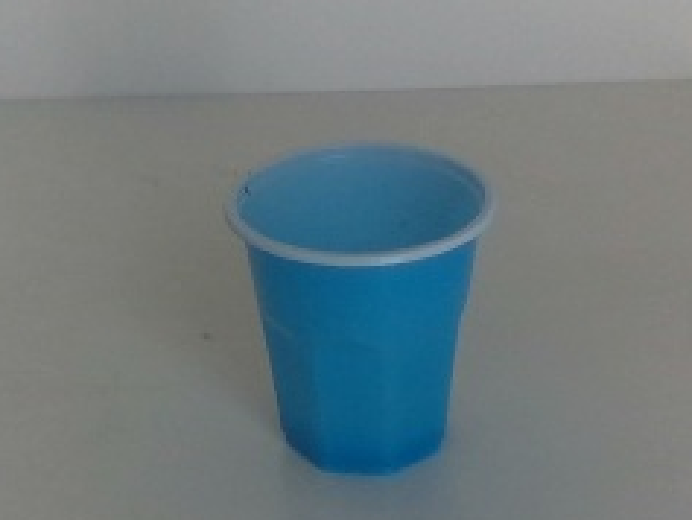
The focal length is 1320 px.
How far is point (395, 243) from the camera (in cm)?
38.9
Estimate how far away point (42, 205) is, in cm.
53.2
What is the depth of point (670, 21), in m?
0.611
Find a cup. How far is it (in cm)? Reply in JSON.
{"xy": [360, 316], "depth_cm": 33.9}
